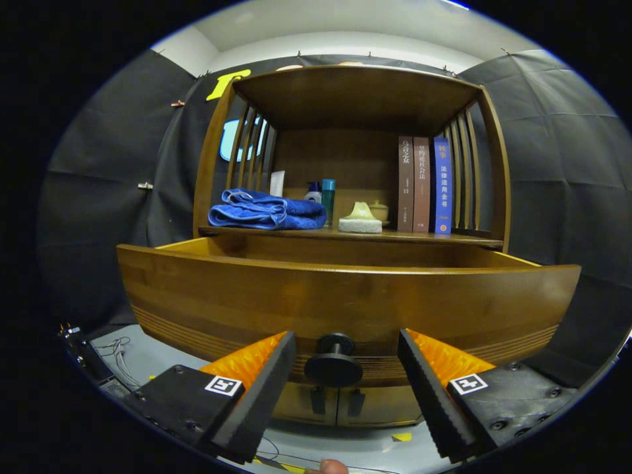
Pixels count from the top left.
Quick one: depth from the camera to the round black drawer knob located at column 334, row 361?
about 10.9 cm

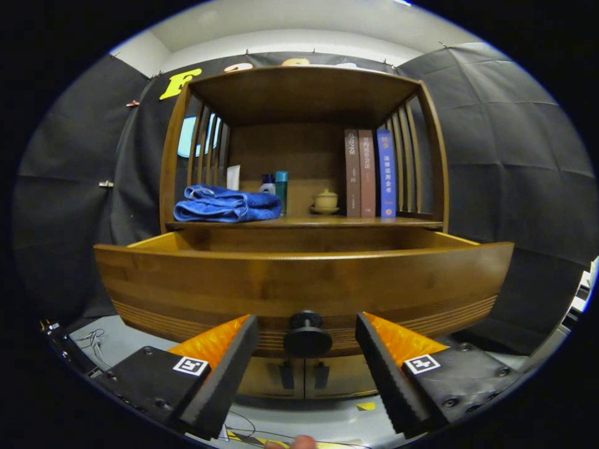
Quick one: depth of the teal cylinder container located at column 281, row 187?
about 58.6 cm

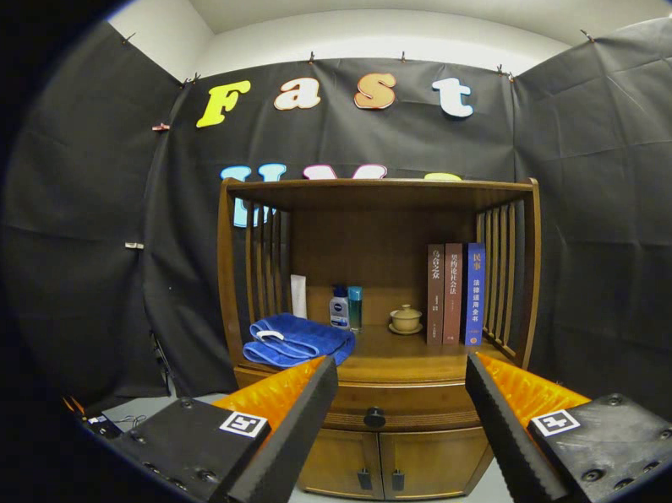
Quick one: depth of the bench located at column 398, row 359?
about 51.4 cm

